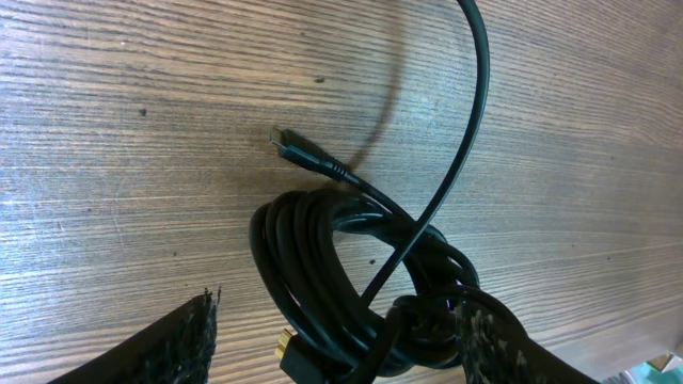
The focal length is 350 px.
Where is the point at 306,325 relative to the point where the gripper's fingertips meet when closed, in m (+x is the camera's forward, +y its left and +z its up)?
(0.029, 0.012, -0.014)

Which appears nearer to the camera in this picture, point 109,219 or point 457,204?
point 109,219

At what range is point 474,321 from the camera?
9.3 centimetres

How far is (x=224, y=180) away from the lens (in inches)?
6.59

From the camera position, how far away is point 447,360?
0.427ft

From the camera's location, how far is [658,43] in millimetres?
255

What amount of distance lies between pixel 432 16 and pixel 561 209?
218mm

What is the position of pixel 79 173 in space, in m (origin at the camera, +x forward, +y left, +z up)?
(0.141, 0.108, 0.008)

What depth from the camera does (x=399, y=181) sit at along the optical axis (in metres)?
0.211

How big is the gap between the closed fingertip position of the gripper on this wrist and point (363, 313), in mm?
32

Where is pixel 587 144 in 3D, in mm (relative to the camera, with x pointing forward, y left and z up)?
(274, -196, 39)

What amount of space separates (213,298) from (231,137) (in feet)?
0.307

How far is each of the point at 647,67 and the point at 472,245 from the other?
19.1 centimetres

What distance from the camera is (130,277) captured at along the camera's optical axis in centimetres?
16.9

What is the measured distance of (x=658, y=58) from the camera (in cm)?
26.3

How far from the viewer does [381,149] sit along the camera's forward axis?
0.196 m

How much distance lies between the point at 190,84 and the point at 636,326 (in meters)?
0.681

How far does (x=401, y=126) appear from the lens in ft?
0.641

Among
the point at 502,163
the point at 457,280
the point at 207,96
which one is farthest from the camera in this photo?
the point at 502,163

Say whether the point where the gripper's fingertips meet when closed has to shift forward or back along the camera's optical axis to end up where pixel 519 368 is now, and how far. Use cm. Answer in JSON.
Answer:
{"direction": "back", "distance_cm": 2.5}

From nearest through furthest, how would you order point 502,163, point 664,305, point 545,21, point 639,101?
1. point 545,21
2. point 502,163
3. point 639,101
4. point 664,305

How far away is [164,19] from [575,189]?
0.319 meters

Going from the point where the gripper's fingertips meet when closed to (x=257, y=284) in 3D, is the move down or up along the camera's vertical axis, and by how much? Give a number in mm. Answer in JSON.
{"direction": "down", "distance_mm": 19}

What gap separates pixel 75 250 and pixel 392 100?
0.167m

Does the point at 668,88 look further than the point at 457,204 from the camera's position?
Yes

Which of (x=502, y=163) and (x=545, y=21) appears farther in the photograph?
(x=502, y=163)

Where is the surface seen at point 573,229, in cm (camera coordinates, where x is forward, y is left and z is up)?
(32.1, -21.7, -3.5)
